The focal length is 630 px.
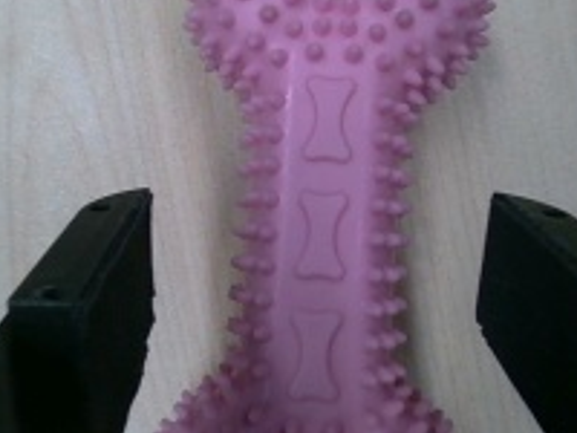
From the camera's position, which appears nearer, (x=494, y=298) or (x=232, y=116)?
(x=494, y=298)

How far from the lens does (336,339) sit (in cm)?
11.2

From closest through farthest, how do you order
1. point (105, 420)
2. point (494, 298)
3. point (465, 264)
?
1. point (105, 420)
2. point (494, 298)
3. point (465, 264)

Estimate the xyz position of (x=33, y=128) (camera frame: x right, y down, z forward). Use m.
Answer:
(-0.059, -0.020, 0.140)

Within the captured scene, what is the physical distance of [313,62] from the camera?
0.115 m

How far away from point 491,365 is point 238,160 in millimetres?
70

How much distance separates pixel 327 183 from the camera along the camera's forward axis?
0.114m

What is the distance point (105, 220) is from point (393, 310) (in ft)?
0.180

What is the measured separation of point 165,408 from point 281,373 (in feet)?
0.129

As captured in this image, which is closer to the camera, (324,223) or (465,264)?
(324,223)

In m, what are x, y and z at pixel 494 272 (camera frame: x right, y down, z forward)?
(0.031, 0.008, 0.096)

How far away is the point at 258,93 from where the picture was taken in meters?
0.118

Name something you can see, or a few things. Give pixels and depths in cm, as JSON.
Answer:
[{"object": "pink bone", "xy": [318, 232], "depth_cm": 11.3}]

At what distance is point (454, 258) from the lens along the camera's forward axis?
0.139m

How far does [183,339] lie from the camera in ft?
0.454

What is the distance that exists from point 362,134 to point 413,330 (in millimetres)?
48

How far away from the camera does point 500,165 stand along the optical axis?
0.457ft

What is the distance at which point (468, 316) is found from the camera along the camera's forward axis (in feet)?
0.454
